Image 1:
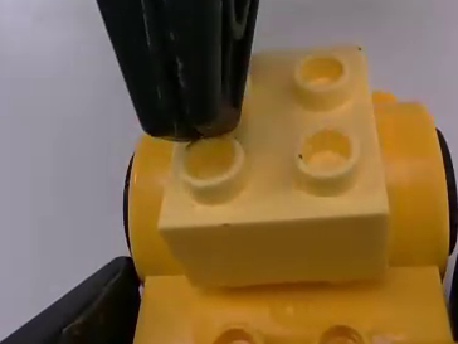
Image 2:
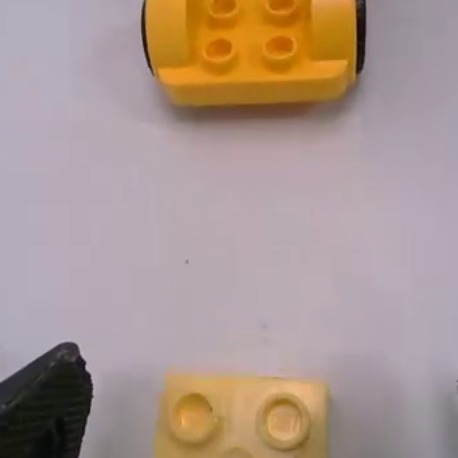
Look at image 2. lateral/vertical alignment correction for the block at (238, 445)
left 0.006 m and down 0.009 m
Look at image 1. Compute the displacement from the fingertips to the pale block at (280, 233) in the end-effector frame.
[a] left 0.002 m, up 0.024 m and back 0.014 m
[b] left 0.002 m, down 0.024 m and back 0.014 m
a
